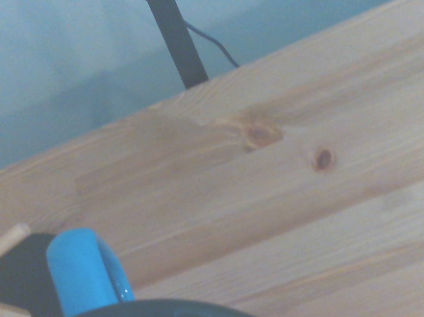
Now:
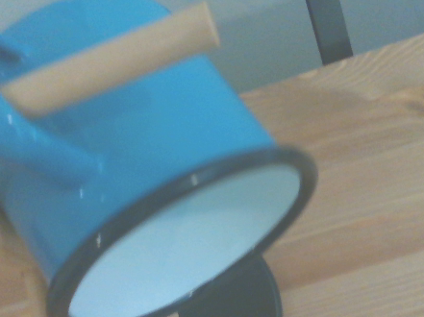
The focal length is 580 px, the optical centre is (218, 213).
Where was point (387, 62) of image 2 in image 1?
[215, 93]
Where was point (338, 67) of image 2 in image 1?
[178, 99]
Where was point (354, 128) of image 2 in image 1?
[186, 151]
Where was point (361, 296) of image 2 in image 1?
[184, 292]
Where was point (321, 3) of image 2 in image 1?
[174, 42]
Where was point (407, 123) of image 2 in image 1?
[227, 144]
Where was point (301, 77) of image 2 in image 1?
[148, 110]
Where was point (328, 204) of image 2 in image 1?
[163, 217]
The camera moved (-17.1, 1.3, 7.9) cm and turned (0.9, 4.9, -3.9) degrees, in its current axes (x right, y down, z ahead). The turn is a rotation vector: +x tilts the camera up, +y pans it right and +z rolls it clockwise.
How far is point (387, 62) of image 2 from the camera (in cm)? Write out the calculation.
Same point in image 1: (215, 93)
Lens distortion: small
With the camera's turn undone = (215, 93) rotated by (-0.9, -4.9, 3.9) degrees = (173, 100)
Parallax in x = 173 - 387 = -214 px
Pixels from centre = 173 - 218 = -45 px
Depth = (focal length * move right - pixels from centre * move ahead) / parallax = (580 * (-17.1) - (-45) * 7.9) / (-214) = (-9918 - (-355.5)) / (-214) = -9562.5 / (-214) = 44.7 cm
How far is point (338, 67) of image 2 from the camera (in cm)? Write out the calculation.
Same point in image 1: (178, 99)
Lens distortion: small
With the camera's turn undone = (178, 99) rotated by (-0.9, -4.9, 3.9) degrees = (136, 103)
Parallax in x = 136 - 338 = -202 px
Pixels from centre = 136 - 218 = -82 px
Depth = (focal length * move right - pixels from centre * move ahead) / parallax = (580 * (-17.1) - (-82) * 7.9) / (-202) = (-9918 - (-647.8)) / (-202) = -9270.2 / (-202) = 45.9 cm
